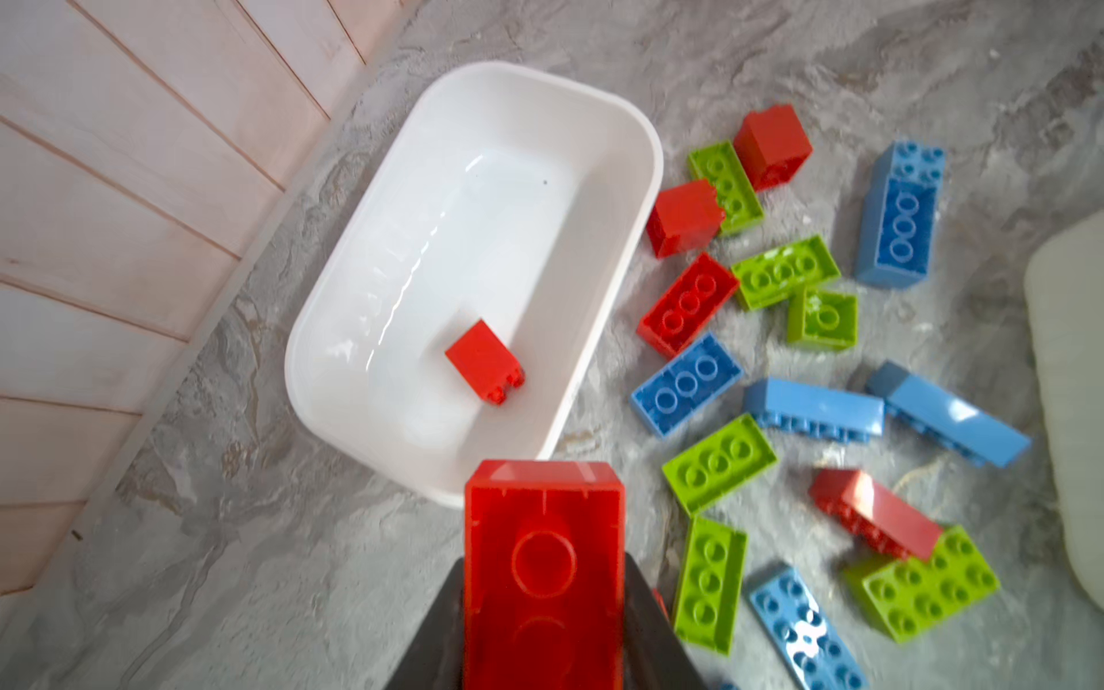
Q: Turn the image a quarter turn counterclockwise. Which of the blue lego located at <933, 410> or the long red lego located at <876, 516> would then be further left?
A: The blue lego
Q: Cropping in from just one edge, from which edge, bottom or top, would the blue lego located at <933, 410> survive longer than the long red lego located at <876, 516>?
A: Bottom
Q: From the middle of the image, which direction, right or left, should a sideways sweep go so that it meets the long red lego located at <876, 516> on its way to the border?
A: Right
